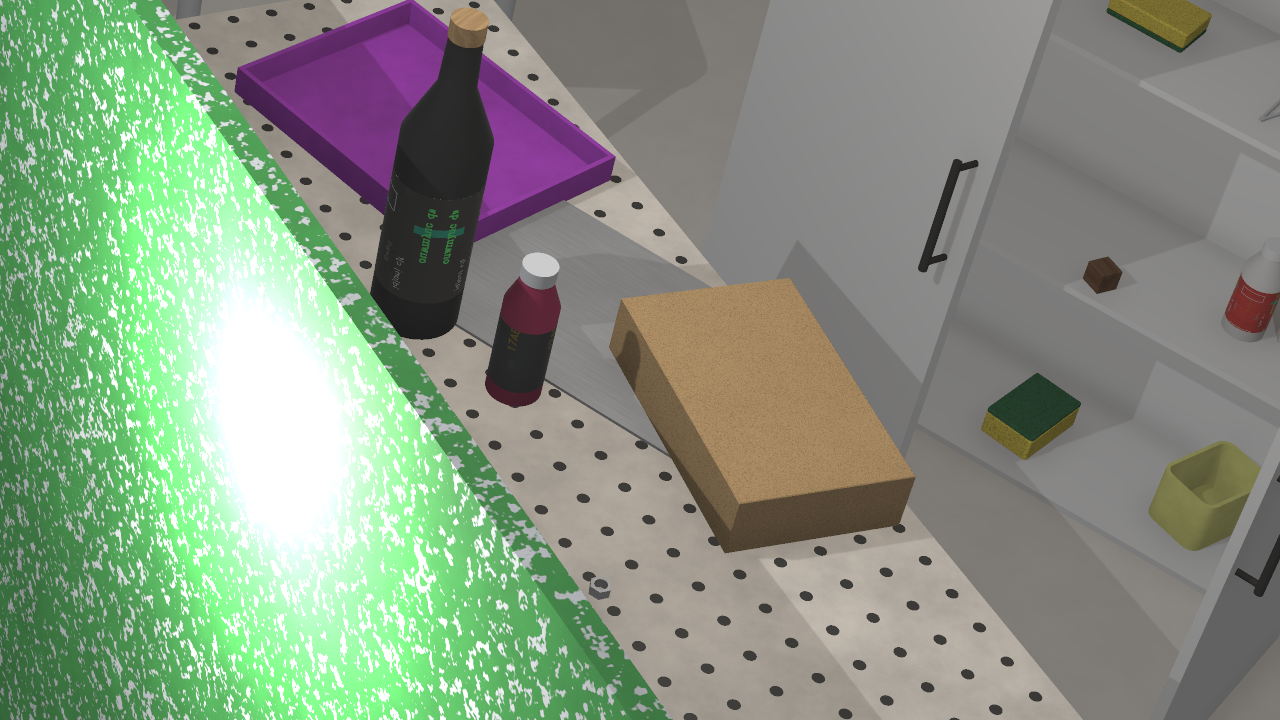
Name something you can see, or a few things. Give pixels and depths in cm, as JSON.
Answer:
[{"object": "box", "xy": [760, 414], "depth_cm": 255.0}, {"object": "bottle", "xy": [525, 333], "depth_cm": 253.7}]

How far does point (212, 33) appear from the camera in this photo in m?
2.89

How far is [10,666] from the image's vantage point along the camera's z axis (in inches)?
96.23

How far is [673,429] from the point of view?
2.56 metres

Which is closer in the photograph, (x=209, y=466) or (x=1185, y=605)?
(x=209, y=466)

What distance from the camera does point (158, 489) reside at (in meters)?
2.09

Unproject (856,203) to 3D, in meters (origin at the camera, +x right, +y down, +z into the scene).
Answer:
(0.254, -0.183, 3.704)

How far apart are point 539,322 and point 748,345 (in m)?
0.19

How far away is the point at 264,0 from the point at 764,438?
79.63 inches

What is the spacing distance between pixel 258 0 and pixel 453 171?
1.93 m

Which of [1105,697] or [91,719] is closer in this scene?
[91,719]

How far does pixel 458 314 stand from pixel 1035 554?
4.491ft

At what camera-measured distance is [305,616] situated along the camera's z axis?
75.65 inches

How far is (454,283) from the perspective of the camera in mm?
2597

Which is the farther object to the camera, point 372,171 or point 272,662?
point 372,171

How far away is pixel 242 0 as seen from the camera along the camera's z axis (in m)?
4.36

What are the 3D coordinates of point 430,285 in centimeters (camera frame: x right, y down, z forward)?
(-17.1, -6.1, 258.4)

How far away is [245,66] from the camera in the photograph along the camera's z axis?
281.5 cm
